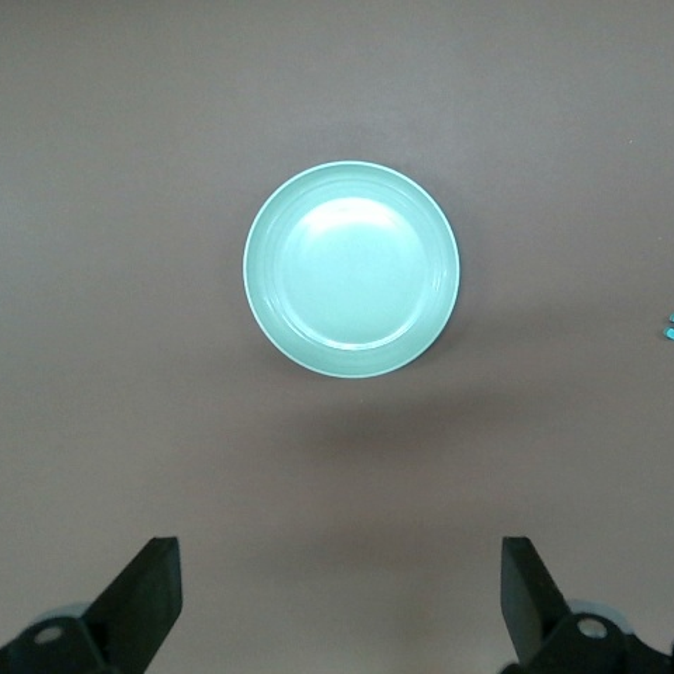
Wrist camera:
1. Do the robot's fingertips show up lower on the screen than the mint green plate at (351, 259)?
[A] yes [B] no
A
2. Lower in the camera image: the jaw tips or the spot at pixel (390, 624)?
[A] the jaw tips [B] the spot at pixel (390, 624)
B
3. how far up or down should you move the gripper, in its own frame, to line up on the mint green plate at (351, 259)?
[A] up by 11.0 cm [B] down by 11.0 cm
A
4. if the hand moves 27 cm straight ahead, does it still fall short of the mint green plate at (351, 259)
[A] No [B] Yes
B
